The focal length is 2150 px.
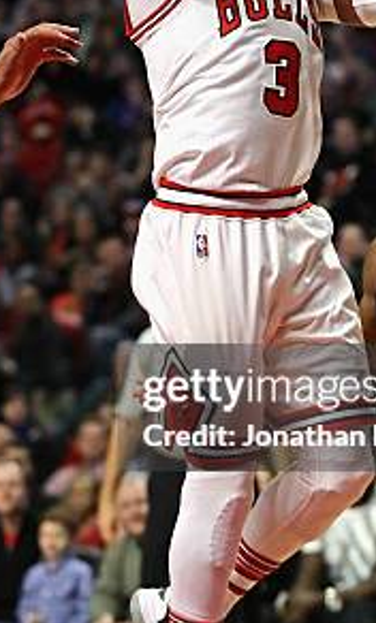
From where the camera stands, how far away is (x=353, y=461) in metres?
5.96

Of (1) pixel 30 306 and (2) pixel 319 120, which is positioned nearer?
(2) pixel 319 120

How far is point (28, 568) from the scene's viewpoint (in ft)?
36.2

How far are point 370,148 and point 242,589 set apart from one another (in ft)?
29.2

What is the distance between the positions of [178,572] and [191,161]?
1133 mm

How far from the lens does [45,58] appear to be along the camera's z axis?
570cm

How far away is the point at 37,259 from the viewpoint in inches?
661

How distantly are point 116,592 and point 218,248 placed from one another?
496 cm

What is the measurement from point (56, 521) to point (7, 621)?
0.56 metres

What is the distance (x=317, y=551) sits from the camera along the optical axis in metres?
10.4

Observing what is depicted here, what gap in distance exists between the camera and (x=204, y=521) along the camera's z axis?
19.3 feet

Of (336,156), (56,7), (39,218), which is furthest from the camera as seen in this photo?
(56,7)

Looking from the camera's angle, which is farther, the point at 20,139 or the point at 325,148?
the point at 20,139

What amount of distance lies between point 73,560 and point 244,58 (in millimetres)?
5409

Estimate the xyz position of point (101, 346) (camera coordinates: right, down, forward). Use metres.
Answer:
(-0.57, 0.23, 14.33)

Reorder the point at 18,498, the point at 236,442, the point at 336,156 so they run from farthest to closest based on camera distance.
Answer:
the point at 336,156 > the point at 18,498 > the point at 236,442

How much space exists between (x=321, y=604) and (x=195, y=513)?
454 cm

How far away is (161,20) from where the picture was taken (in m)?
5.99

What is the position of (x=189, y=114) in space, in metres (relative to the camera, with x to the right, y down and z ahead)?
(0.00, -0.55, 5.92)

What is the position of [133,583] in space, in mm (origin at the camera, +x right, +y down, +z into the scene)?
(-262, 1315, 10504)

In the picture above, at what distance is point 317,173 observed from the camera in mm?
14745

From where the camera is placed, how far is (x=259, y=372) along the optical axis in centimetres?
591

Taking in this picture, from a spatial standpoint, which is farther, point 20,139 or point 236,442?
point 20,139
